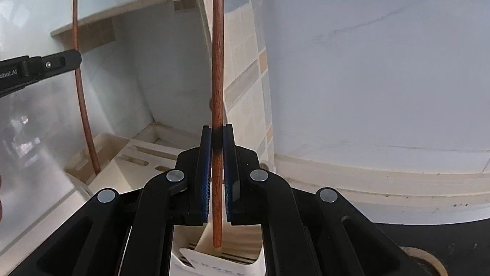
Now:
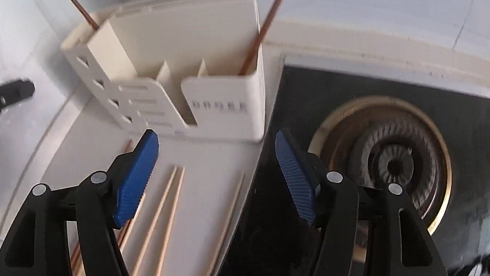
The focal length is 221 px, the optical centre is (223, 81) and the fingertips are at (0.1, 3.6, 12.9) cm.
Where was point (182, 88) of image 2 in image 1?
[181, 251]
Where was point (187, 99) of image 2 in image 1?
[185, 256]
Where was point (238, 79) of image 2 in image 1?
[237, 263]
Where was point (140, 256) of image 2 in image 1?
out of view
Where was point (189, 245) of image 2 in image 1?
out of view
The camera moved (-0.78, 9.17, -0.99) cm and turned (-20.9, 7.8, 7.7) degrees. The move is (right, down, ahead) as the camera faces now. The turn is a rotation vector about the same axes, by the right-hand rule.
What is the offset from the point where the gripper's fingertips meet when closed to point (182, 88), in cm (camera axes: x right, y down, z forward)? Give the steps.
Same point in image 1: (181, 251)
Lens distortion: too large to triangulate
Depth ≈ 21.1 cm
Right of the camera = (x - centre x) * depth / focal length = (182 - 223) * 21.1 / 221 = -3.9 cm
Down from the camera = (y - centre y) * depth / focal length = (88 - 81) * 21.1 / 221 = 0.7 cm
From the fingertips = (right, down, depth) - fingertips = (-3.9, 0.7, 21.1) - (0.1, 3.6, 12.9) = (-4.0, -2.9, 8.2) cm
Is that point where the fingertips would close? no
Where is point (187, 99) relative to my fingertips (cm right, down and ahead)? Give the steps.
Same point in image 1: (185, 256)
Lens distortion: too large to triangulate
Depth ≈ 22.5 cm
Right of the camera = (x - centre x) * depth / focal length = (187 - 223) * 22.5 / 221 = -3.7 cm
Down from the camera = (y - centre y) * depth / focal length = (99 - 81) * 22.5 / 221 = 1.8 cm
From the fingertips = (right, down, depth) - fingertips = (-3.7, 1.8, 22.5) - (0.1, 3.6, 12.9) = (-3.8, -1.8, 9.6) cm
Is that point where the fingertips would close? no
